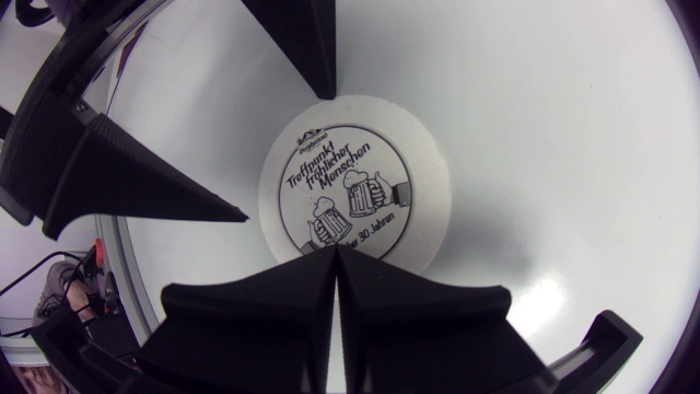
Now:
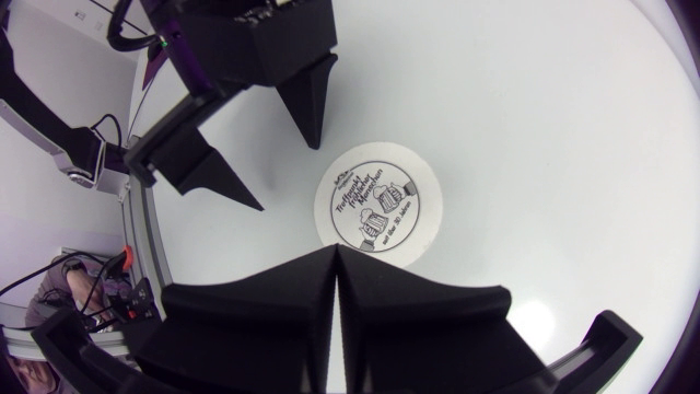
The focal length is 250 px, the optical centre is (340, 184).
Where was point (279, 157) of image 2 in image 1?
[220, 112]
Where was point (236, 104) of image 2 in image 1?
[185, 64]
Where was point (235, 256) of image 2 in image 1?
[183, 243]
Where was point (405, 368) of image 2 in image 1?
on the gripper
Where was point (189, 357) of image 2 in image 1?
on the gripper
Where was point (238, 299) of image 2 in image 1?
on the gripper
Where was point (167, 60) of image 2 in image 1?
[138, 42]
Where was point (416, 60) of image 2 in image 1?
out of view
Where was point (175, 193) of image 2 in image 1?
hidden
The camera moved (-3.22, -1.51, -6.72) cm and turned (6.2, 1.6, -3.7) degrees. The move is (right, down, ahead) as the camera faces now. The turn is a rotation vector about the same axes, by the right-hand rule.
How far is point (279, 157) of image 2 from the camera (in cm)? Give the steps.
In image 1: (220, 112)
Lens distortion: too large to triangulate
Estimated depth ~ 23.4 cm
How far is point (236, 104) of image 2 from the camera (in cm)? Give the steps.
In image 1: (185, 64)
Lens distortion: too large to triangulate
Estimated depth ~ 27.9 cm
